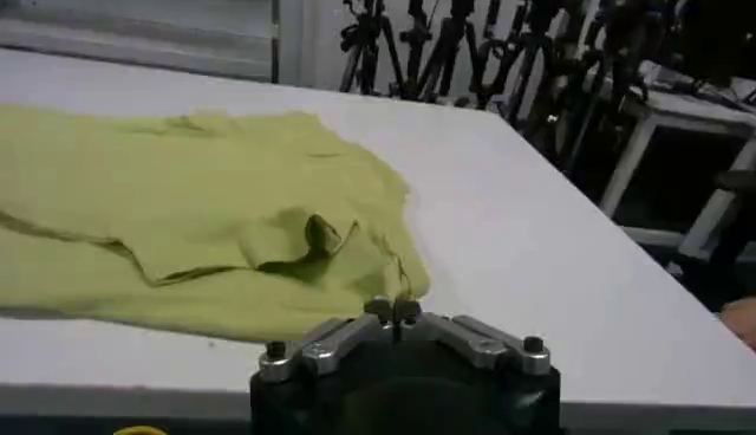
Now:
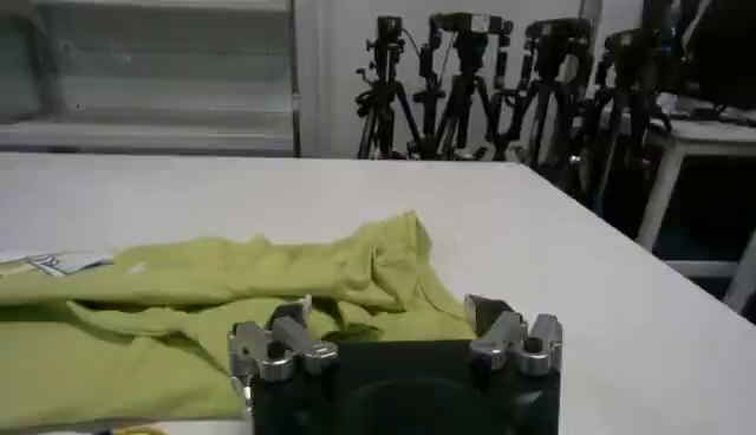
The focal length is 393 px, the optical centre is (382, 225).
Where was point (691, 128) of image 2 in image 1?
[667, 100]
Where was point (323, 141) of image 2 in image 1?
[304, 75]
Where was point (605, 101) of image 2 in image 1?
[591, 63]
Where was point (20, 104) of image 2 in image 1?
out of view
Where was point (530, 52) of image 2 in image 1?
[524, 2]
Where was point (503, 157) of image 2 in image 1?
[484, 110]
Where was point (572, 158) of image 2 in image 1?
[549, 118]
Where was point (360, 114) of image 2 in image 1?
[344, 47]
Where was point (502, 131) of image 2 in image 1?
[486, 83]
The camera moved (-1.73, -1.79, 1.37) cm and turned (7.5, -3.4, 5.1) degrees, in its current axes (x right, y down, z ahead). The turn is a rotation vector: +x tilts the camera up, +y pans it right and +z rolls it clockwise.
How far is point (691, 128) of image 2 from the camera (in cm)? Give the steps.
Match in image 1: (667, 100)
Lens distortion: small
With the camera's turn undone = (667, 100) rotated by (-7.5, 3.4, -5.1) degrees = (682, 125)
Disparity in x = 682 - 691 = -9 px, too small to triangulate
Depth by eye ≈ 128.2 cm
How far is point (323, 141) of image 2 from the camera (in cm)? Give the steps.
Match in image 1: (304, 75)
Lens distortion: small
With the camera's turn undone = (304, 75) rotated by (-7.5, 3.4, -5.1) degrees = (320, 139)
Disparity in x = 320 - 323 = -3 px, too small to triangulate
Depth by eye ≈ 164.3 cm
